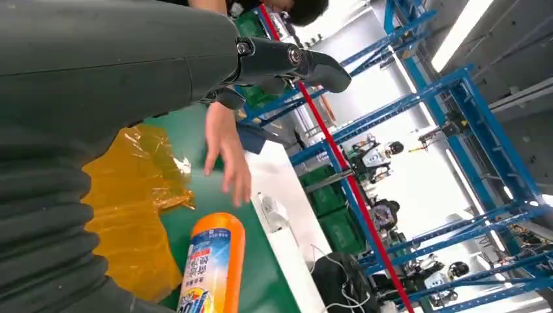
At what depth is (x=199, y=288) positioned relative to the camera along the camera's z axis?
0.367m

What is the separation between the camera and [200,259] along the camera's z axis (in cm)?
39.6

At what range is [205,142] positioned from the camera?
0.664 metres

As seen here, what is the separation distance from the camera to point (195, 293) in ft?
1.192

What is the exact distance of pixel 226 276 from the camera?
38.8 cm

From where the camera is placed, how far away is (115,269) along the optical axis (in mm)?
330

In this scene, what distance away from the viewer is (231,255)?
41.4 centimetres

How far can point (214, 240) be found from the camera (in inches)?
16.42
